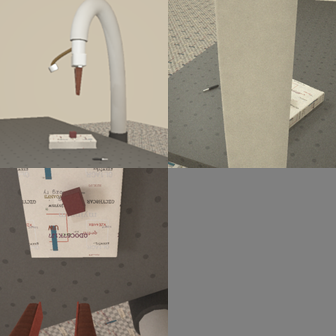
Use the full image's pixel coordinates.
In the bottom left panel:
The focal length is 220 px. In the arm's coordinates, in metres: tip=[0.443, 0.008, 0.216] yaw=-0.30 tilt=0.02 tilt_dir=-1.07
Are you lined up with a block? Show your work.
Block: pixel (73, 201)
Spot straight below the gripper: (75, 210)
Offset right in the picture ≈ 0.000 m
Offset up in the picture ≈ 0.019 m
Picture right, in the arm's axes = (cos(yaw), sin(yaw)) = (cos(-0.30), sin(-0.30)) = (0.955, -0.296)
Picture up, in the arm's axes = (-sin(yaw), cos(yaw)) = (0.296, 0.955)
Move = offset right × picture right + offset up × picture up = 0.000 × (0.955, -0.296) + 0.019 × (0.296, 0.955) = (0.006, 0.018) m
Goal = tip + move = (0.443, 0.008) + (0.006, 0.018) = (0.449, 0.026) m
Distance to move = √(0.006² + 0.018²) = 0.019 m
Lined up (within 0.02 m)? 0.019 < 0.02, so yes
